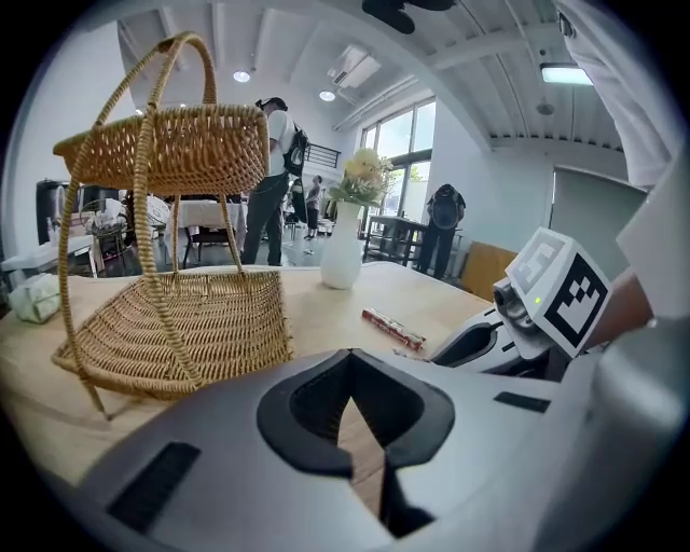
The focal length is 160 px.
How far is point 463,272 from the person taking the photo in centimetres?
252.7

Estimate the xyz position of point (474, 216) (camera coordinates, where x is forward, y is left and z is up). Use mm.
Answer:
(2361, -2270, 1003)

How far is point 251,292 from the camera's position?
0.25 m

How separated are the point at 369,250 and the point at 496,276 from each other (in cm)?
220.4

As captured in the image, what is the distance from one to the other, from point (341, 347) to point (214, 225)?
1532 millimetres

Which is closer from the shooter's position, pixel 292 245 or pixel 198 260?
pixel 198 260

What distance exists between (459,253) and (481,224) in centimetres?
64.9

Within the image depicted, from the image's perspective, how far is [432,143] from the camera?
2.76 m

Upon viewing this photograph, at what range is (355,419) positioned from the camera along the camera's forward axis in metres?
0.12

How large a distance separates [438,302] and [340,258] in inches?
10.93

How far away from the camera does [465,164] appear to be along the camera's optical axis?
7.659 feet

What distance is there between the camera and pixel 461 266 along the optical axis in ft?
8.56

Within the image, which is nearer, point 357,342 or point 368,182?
point 357,342

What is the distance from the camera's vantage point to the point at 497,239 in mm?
2088

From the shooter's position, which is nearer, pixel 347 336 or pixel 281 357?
pixel 281 357

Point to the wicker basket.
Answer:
(184, 325)

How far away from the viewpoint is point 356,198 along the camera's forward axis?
0.32m

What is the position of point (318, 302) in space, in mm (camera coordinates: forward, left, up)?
(315, 56, -59)
